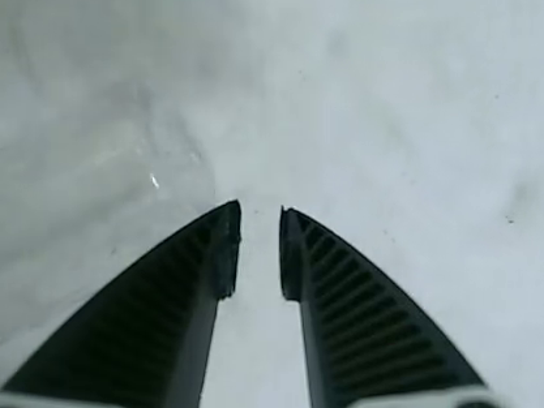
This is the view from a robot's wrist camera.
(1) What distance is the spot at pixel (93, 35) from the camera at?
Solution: The distance between the lens and the spot at pixel (93, 35) is 15.0 cm.
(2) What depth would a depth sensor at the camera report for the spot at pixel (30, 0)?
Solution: In camera coordinates, the spot at pixel (30, 0) has a depth of 14.7 cm.
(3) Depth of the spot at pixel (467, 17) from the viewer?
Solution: The photo places the spot at pixel (467, 17) at a depth of 14.6 cm.
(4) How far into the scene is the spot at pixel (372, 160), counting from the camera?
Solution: Relative to the camera, the spot at pixel (372, 160) sits at a depth of 16.1 cm.
